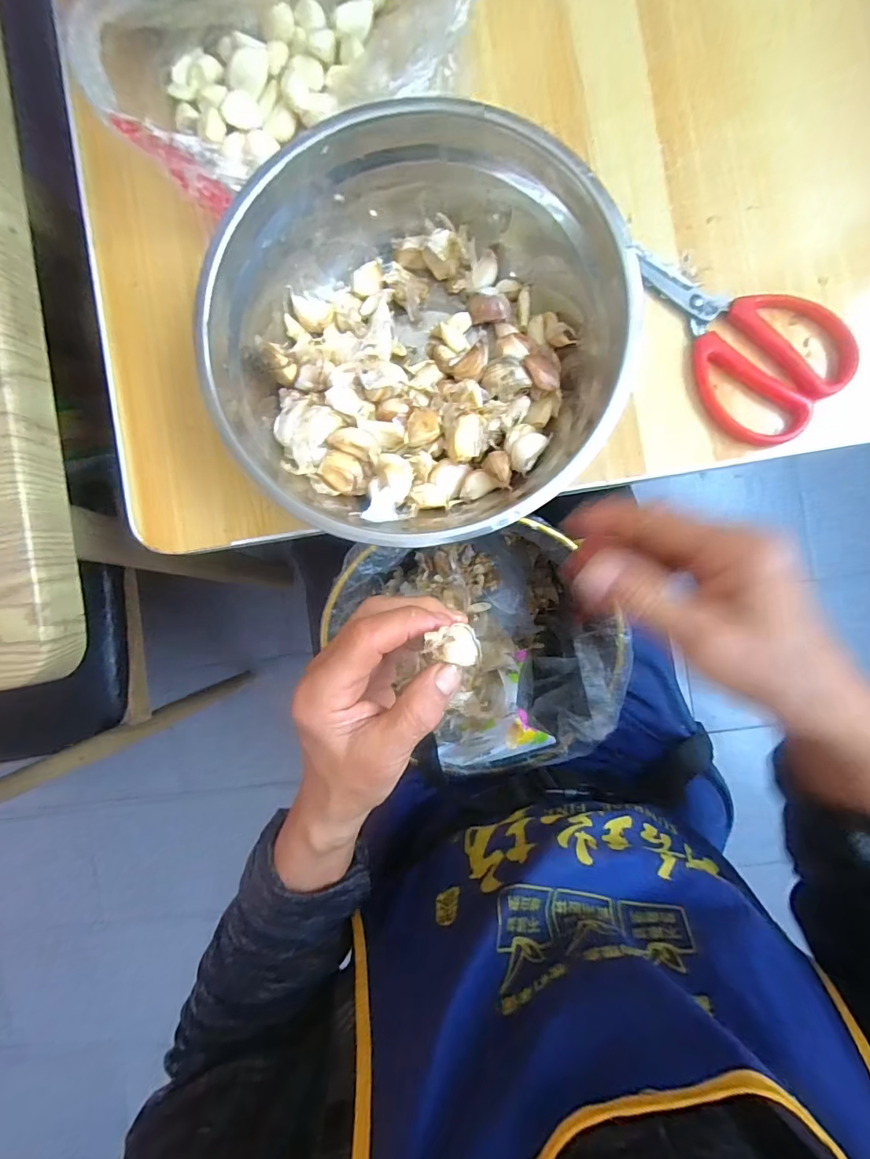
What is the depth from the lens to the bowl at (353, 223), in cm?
30.1
